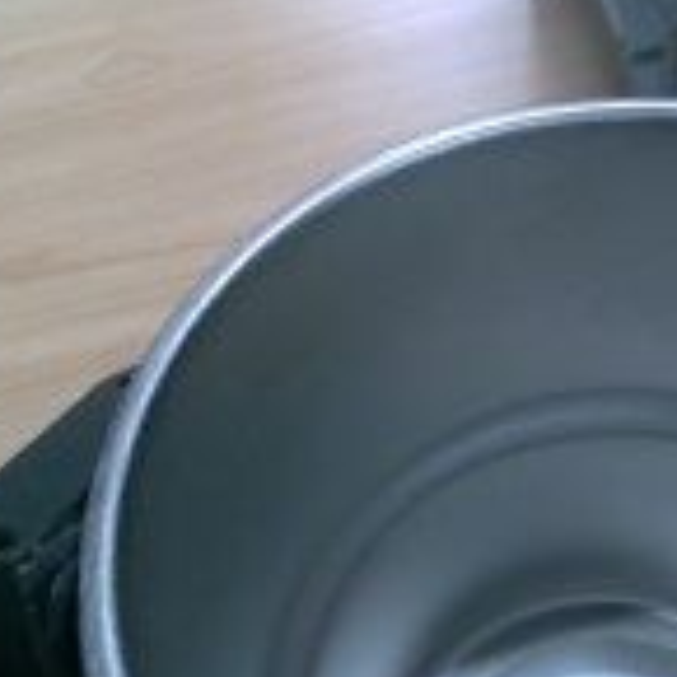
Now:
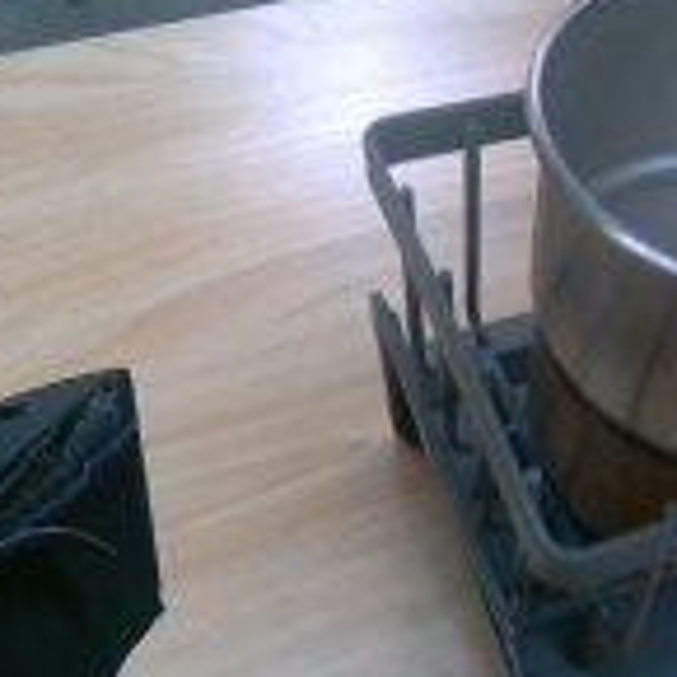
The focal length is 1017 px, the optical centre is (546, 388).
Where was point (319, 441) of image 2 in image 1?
out of view
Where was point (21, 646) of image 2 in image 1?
on the gripper
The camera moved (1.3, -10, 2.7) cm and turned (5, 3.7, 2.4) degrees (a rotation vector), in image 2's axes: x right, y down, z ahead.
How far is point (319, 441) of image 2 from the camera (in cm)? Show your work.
Match in image 1: out of view, so can't triangulate
Depth: about 26.0 cm
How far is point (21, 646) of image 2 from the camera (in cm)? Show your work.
Match in image 1: it moves with the camera, so can't triangulate
Depth: about 6.9 cm
